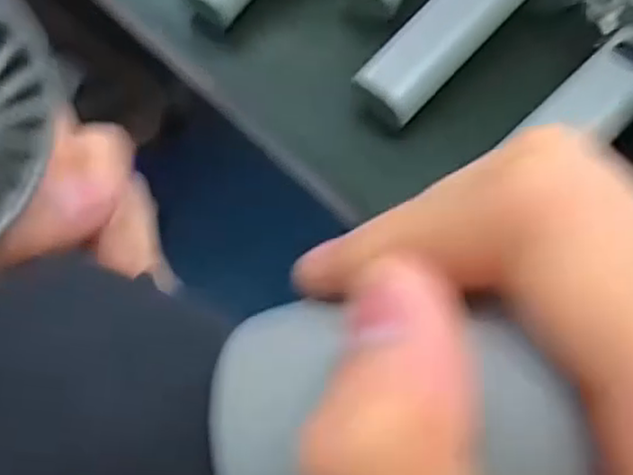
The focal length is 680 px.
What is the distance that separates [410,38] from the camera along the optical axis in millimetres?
329

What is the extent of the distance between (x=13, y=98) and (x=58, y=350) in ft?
0.172

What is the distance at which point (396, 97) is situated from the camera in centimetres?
31.7

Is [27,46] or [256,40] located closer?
[27,46]

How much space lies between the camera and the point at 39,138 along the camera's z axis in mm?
145

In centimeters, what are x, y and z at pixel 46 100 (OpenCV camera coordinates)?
(-5.5, -2.8, 14.2)

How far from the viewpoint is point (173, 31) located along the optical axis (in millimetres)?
380

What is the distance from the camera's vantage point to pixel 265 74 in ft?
1.213

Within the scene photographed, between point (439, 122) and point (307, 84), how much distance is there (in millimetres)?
75

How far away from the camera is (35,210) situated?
15.6cm

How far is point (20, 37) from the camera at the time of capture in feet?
0.432

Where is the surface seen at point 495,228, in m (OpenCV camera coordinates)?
(0.024, -0.001, 0.089)

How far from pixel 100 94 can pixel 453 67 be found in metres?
0.597

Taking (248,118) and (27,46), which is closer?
(27,46)

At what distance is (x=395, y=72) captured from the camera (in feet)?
1.051

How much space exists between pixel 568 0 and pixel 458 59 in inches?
3.15

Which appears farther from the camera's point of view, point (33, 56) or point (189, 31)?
point (189, 31)

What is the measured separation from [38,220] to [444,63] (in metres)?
0.226

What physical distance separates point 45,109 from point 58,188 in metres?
0.024

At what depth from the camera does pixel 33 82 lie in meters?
0.138

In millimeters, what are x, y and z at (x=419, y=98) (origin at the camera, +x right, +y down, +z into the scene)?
(48, -64, 324)
